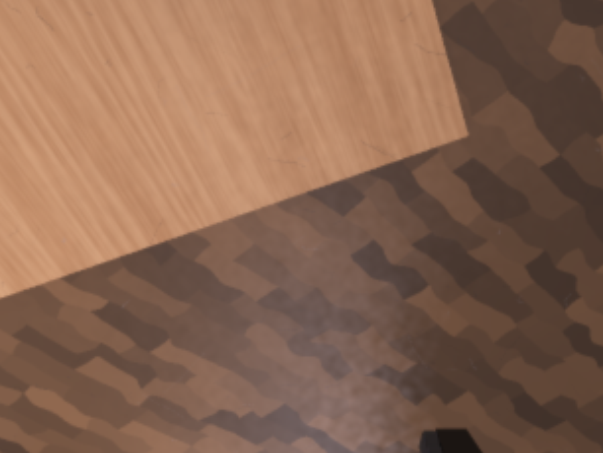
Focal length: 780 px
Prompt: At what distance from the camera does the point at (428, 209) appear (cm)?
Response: 32.1 centimetres

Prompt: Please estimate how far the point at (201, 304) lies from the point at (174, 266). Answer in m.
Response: 0.025 metres

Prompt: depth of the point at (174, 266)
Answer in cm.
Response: 32.7 centimetres

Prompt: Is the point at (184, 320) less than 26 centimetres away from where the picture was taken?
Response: no

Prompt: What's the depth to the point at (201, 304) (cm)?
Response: 34.2 centimetres

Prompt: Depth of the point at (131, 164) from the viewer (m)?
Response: 0.288 metres

